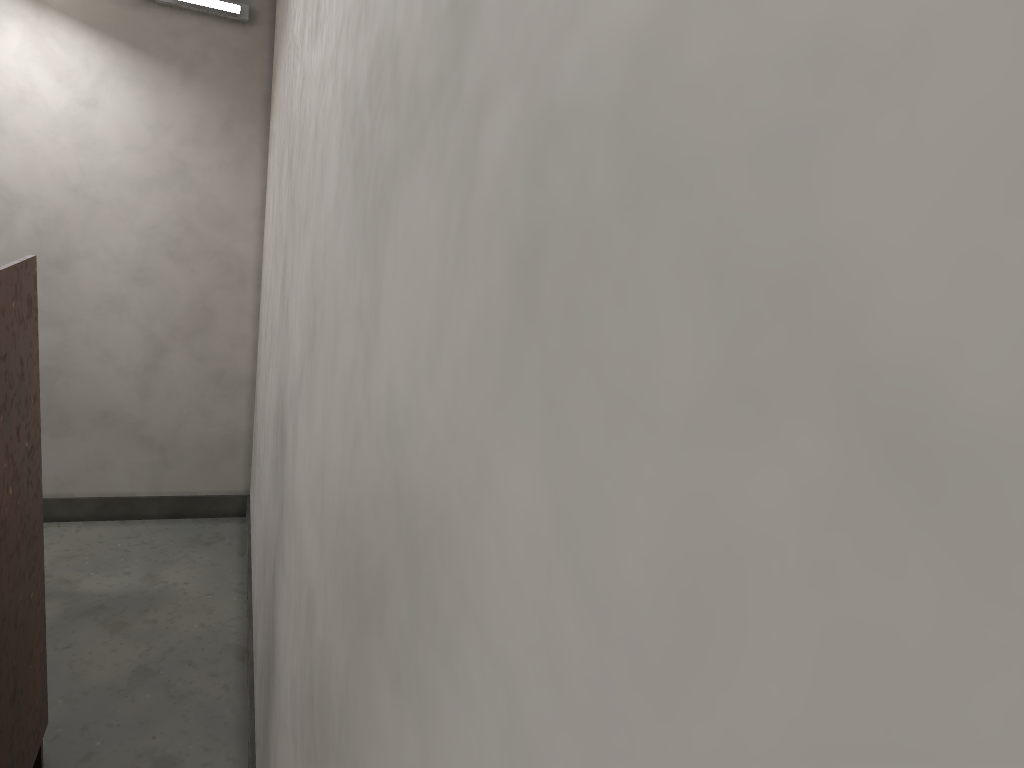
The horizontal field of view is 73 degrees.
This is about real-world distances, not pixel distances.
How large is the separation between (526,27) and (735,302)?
0.153 metres

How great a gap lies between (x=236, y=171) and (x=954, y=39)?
285.5 cm

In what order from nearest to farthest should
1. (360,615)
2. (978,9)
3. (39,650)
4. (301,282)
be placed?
(978,9) < (360,615) < (301,282) < (39,650)

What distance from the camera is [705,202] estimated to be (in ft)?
0.461

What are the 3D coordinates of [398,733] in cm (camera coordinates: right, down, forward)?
(-5.9, 18.2, 36.0)

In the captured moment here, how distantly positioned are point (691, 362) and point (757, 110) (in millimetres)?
49

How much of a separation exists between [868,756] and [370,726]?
388 mm

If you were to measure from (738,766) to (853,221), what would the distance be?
96 millimetres

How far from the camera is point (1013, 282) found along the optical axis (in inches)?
3.31

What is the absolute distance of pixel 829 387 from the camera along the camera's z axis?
10.9 cm

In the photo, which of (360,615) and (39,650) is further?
(39,650)

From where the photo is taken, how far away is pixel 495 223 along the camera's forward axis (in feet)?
0.839

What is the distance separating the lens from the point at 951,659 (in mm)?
89

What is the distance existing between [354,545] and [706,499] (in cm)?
41.2

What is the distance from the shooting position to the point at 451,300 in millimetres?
304

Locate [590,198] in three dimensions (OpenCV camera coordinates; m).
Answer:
(0.021, -0.050, 0.187)

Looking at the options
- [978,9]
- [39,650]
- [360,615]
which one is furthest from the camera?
[39,650]

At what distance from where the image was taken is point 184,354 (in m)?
2.732

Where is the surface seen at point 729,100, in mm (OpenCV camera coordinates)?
(42, -55, 135)

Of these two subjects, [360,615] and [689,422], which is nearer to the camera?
[689,422]

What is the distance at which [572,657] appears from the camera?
185 millimetres

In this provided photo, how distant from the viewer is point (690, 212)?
0.476ft

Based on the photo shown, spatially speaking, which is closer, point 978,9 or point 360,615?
point 978,9
